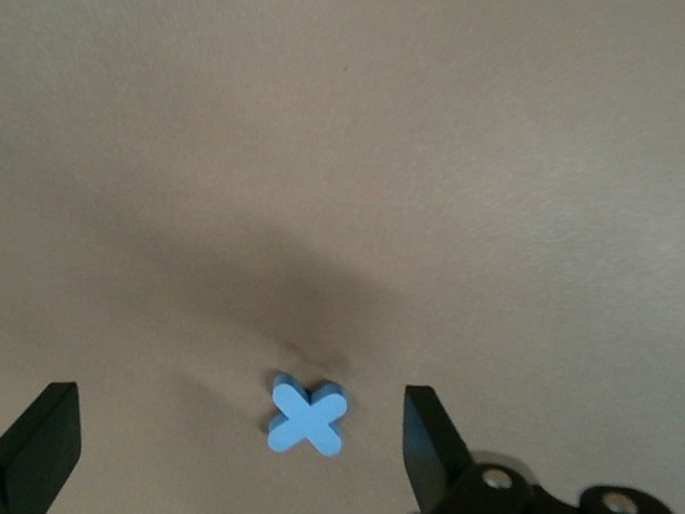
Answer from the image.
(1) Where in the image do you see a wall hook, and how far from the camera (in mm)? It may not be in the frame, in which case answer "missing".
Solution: missing
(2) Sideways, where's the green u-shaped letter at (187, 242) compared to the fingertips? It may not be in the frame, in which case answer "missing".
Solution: missing
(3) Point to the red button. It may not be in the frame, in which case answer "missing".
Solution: missing
